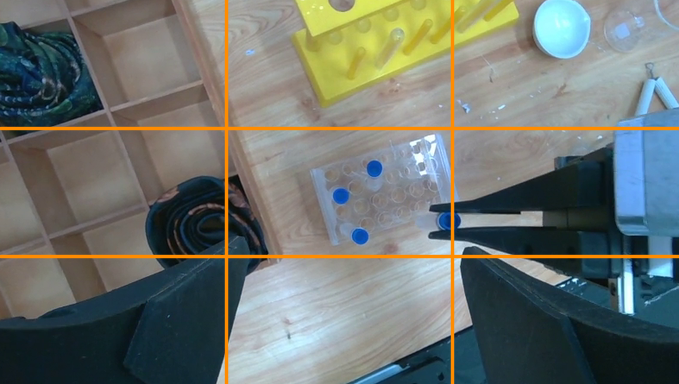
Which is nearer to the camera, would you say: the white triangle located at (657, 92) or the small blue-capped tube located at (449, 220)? the small blue-capped tube
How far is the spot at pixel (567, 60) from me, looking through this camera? 16 inches
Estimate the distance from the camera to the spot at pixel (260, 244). 13 inches
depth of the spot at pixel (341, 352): 15 inches
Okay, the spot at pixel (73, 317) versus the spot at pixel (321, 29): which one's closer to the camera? the spot at pixel (73, 317)
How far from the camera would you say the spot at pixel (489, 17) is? 15 inches
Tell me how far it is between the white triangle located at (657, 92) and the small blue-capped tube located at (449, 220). 14 inches
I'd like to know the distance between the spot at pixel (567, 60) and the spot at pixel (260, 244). 15 inches
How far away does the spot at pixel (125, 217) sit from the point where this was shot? 14 inches
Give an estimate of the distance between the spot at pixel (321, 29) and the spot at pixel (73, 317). 11 inches
